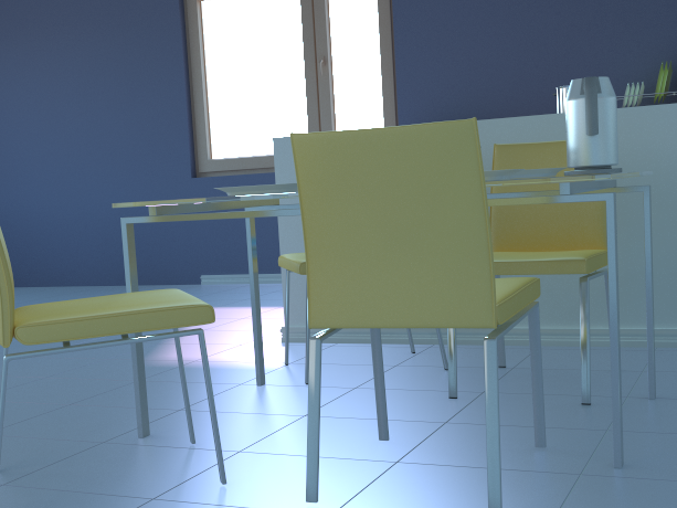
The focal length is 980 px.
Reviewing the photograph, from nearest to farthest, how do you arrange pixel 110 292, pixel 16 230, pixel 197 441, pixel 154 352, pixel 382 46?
pixel 197 441 → pixel 154 352 → pixel 382 46 → pixel 110 292 → pixel 16 230

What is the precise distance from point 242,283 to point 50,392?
335 cm

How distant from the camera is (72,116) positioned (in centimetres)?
686

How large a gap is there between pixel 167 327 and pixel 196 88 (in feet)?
15.6

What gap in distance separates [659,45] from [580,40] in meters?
0.42

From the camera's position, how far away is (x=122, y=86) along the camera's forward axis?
667cm

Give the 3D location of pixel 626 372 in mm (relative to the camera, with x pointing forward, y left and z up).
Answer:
(2904, -852, -352)

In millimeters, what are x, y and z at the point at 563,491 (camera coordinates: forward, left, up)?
(1841, -425, -449)

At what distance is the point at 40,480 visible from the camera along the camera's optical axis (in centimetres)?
210

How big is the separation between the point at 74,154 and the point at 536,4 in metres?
3.32

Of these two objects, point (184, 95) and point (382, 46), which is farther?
point (184, 95)

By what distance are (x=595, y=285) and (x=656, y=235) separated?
0.85ft

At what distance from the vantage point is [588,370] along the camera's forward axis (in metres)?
2.52

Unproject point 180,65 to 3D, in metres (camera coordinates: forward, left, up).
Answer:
(6.47, 1.04, 1.24)

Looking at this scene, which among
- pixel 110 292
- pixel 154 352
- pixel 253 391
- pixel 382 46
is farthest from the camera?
pixel 110 292

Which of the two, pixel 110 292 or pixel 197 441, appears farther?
pixel 110 292

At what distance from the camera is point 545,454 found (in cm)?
210

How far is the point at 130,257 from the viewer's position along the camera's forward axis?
2.41 m

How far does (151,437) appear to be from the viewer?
95.7 inches

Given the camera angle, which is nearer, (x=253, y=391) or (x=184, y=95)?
(x=253, y=391)

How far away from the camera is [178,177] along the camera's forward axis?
21.5 ft

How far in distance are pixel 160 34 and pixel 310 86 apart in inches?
44.8

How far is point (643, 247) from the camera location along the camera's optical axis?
3288 millimetres
